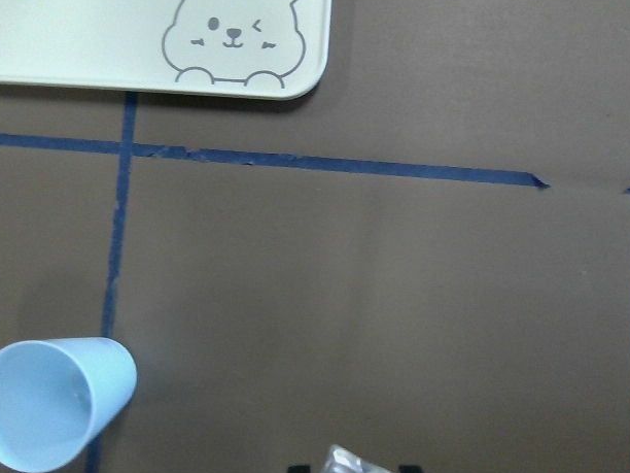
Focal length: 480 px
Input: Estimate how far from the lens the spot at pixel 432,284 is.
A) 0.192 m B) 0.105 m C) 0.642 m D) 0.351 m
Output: D
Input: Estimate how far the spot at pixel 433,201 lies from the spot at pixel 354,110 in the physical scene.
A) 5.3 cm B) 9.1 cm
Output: B
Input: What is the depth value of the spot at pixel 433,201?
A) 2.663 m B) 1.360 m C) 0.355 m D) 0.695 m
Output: C
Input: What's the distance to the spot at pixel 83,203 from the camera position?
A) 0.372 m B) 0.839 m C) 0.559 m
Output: A
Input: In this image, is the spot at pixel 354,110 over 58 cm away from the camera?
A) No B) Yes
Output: A
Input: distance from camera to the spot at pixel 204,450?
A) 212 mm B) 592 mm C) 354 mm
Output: C
